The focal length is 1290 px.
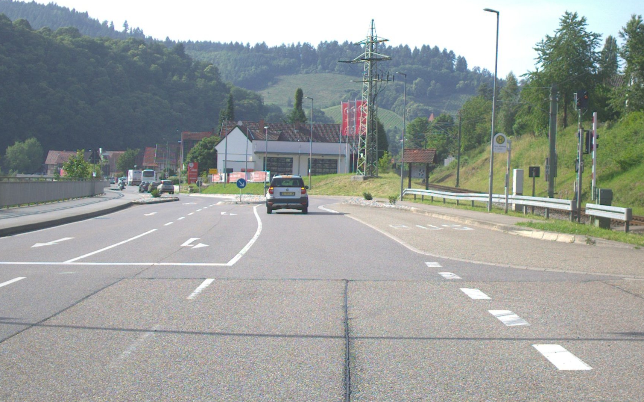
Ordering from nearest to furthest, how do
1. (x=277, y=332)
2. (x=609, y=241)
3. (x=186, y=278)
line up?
1. (x=277, y=332)
2. (x=186, y=278)
3. (x=609, y=241)

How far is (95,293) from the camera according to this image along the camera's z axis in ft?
54.1

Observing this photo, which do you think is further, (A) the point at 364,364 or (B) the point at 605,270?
(B) the point at 605,270

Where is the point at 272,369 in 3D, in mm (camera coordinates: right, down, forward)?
(-393, 1349, 10355)

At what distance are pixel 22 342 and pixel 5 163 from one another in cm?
3678

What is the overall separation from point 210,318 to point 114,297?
2.62 metres

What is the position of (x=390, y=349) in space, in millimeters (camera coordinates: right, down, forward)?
(612, 1327, 11540)

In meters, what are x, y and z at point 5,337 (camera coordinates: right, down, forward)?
(-2.91, 1.25, 11.89)

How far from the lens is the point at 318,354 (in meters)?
11.1

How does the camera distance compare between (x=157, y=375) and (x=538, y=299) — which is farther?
(x=538, y=299)

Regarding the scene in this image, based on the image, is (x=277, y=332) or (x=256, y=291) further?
(x=256, y=291)

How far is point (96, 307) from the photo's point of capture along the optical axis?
1488 cm

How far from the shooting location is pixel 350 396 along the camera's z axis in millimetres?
8908

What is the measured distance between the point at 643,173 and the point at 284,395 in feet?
234

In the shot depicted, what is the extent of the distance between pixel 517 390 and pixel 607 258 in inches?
598

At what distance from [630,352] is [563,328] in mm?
1765

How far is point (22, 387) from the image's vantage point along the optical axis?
9237 mm

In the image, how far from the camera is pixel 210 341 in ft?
38.9

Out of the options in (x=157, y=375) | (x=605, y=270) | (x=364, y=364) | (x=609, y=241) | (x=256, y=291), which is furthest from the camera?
(x=609, y=241)

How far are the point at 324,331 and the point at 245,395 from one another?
3.92 m

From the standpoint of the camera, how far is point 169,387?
9.40 metres

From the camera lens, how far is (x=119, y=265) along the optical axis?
21303 mm

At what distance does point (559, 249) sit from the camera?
27065mm
